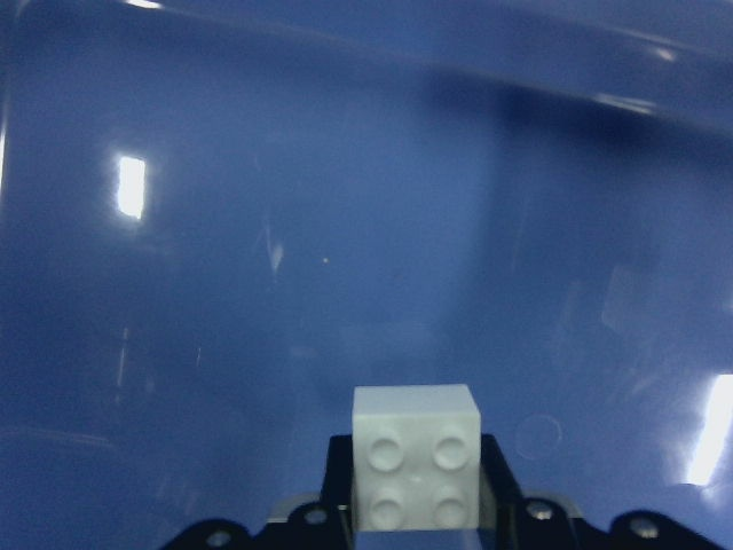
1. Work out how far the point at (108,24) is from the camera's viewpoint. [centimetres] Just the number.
14.0
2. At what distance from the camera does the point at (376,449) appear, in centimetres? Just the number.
14.0
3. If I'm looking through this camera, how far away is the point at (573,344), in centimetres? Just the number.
17.5
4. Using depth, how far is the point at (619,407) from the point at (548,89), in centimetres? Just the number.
10.9
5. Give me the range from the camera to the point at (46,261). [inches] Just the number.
6.0
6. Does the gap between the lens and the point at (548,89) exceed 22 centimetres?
no
